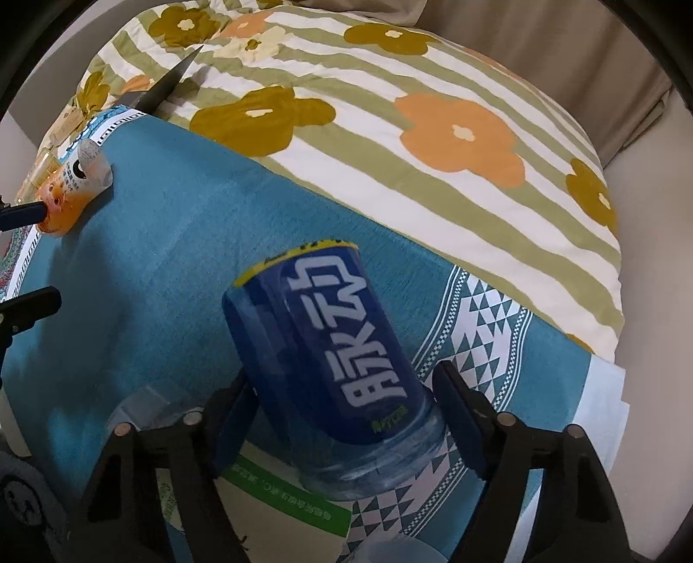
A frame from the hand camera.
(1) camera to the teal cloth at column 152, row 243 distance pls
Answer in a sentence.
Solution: The teal cloth at column 152, row 243 has a depth from the camera of 14.7cm.
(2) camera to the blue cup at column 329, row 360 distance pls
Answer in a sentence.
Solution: The blue cup at column 329, row 360 has a depth from the camera of 7.9cm.
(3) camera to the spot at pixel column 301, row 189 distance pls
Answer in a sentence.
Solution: The spot at pixel column 301, row 189 has a depth from the camera of 17.7cm.
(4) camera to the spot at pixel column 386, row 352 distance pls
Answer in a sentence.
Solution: The spot at pixel column 386, row 352 has a depth from the camera of 8.6cm.
